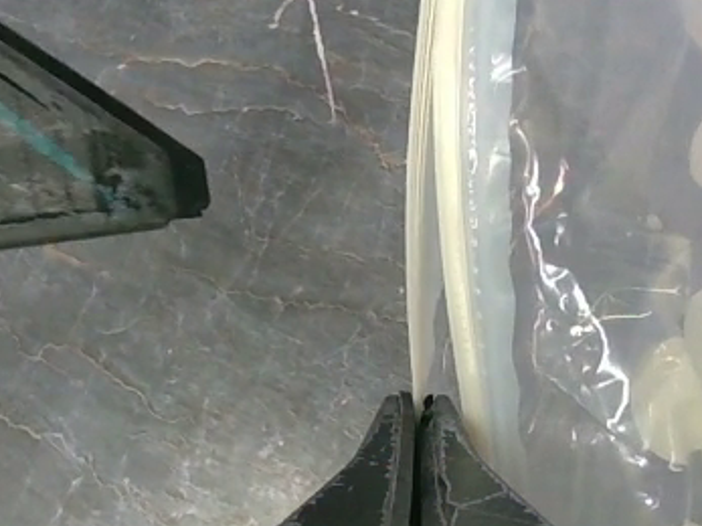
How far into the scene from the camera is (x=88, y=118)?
12.6 centimetres

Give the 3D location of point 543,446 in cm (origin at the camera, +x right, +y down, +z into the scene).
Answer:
(6.5, 6.2, 26.0)

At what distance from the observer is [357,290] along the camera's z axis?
295 millimetres

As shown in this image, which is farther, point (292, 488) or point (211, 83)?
point (211, 83)

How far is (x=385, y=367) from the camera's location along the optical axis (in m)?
0.283

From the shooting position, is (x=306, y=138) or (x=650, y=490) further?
(x=306, y=138)

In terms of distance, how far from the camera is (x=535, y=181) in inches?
11.43

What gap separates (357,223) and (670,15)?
145mm

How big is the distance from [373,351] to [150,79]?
6.12 inches

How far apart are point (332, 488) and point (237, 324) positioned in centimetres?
20.9

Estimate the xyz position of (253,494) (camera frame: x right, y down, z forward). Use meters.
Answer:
(-0.034, 0.083, 0.281)

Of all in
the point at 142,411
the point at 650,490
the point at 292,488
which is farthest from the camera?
the point at 142,411

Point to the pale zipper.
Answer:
(431, 197)

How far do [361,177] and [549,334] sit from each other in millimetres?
95

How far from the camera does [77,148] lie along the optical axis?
127 millimetres

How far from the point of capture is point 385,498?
9.3cm

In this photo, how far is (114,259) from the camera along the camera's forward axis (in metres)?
0.326

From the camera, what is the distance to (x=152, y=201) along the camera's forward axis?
13.1 cm
